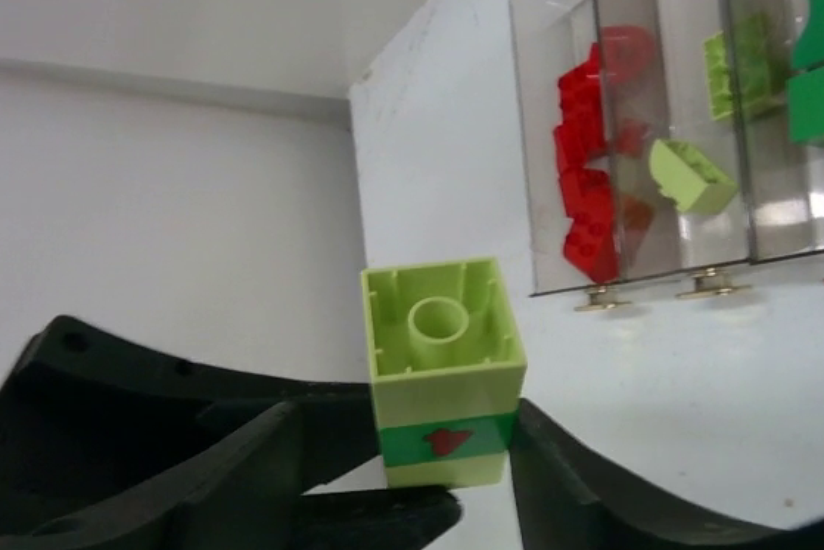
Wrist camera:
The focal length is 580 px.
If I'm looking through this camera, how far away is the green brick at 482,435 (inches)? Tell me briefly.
Looks like 5.5 inches.

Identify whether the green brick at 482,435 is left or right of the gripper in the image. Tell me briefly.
The green brick at 482,435? right.

